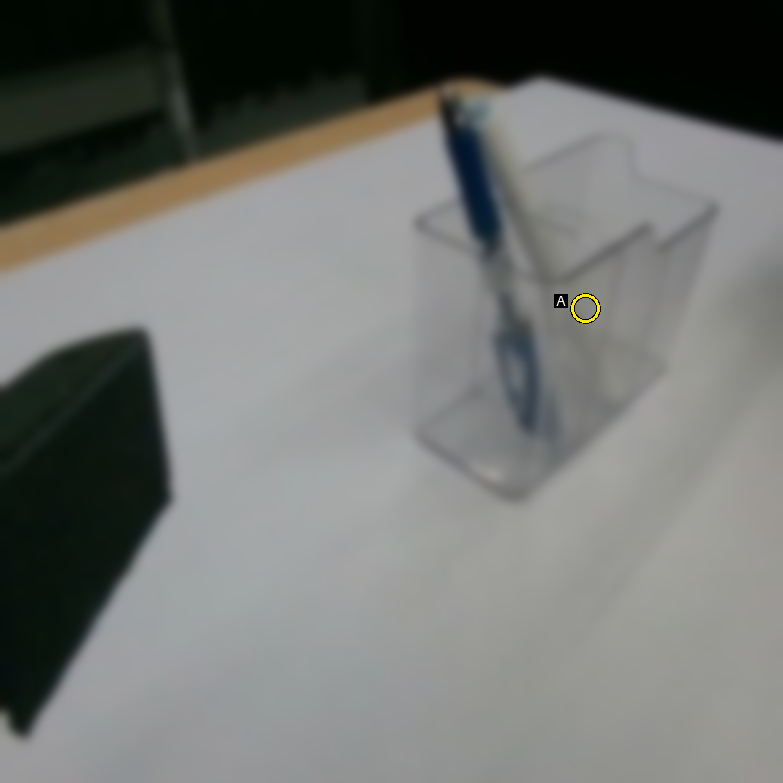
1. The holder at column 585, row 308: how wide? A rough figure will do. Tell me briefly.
My estimate is 0.15 m.
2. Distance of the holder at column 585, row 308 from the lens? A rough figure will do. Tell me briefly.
It's 0.24 m away.
